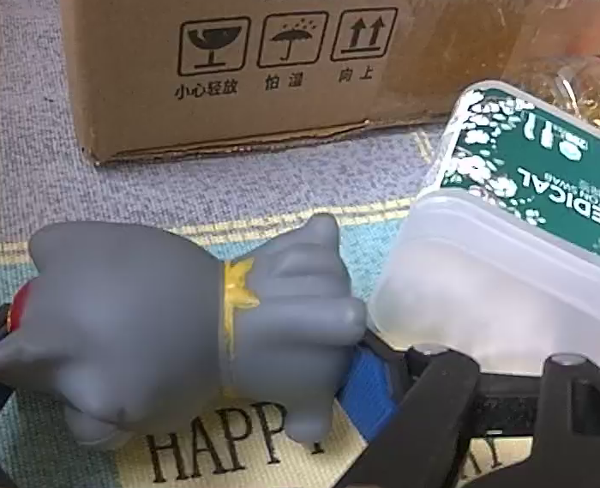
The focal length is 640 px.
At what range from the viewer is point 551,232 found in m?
0.156

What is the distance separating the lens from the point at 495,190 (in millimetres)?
161

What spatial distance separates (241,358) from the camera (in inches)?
4.84

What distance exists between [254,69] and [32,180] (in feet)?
0.250

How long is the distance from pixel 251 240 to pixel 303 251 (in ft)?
0.211

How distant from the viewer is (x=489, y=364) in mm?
165

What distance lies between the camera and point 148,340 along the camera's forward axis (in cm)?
11.2

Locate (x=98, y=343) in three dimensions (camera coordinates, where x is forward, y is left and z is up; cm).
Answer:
(10.9, 3.5, -1.8)

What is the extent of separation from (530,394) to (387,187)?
0.404 ft

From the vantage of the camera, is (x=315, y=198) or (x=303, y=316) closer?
(x=303, y=316)

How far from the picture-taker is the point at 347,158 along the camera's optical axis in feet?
0.719

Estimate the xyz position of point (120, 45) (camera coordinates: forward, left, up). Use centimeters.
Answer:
(15.8, 4.7, 5.2)

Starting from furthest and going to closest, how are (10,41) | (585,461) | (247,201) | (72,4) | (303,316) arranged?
(10,41), (247,201), (72,4), (303,316), (585,461)

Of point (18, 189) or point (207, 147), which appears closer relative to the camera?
point (18, 189)

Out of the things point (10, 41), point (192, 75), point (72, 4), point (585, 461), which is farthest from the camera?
point (10, 41)

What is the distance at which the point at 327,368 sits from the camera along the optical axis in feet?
0.413

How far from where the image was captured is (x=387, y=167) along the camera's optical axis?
22.0 centimetres

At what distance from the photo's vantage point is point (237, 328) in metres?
0.122

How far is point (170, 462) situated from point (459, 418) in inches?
3.29

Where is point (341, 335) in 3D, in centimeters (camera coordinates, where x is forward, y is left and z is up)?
(12.1, -0.8, -1.7)

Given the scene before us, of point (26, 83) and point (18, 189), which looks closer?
point (18, 189)

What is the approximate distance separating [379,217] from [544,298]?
0.232 ft

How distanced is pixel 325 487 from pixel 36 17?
0.207 m
